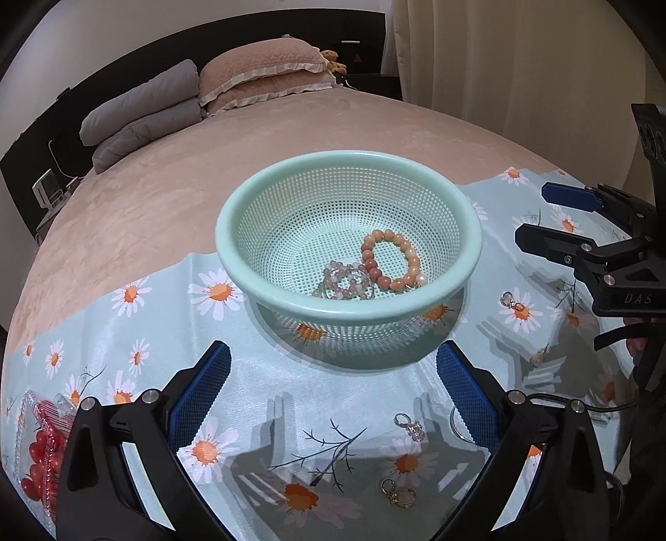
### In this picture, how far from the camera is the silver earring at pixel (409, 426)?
approx. 0.149 m

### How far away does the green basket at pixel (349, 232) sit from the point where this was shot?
approx. 0.281 m

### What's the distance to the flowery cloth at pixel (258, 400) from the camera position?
approx. 0.165 m

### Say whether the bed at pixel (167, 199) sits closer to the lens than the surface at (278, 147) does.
yes

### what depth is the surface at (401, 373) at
approx. 0.177 m

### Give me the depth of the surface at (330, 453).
approx. 0.139 m

